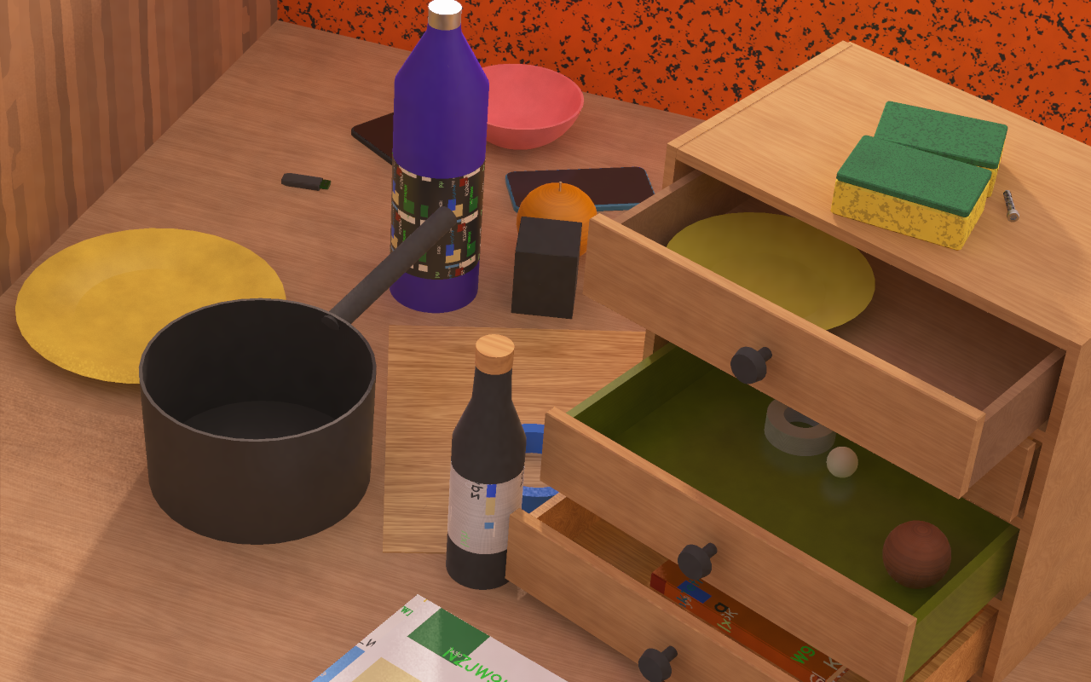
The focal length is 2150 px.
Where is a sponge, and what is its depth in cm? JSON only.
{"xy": [910, 192], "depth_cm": 160.5}
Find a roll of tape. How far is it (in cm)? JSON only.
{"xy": [796, 435], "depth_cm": 179.5}
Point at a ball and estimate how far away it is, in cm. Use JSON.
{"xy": [916, 554], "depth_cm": 164.7}
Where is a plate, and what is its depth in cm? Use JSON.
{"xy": [131, 295], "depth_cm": 208.5}
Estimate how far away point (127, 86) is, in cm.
222.3
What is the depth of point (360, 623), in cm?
175.1
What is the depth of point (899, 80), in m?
1.815
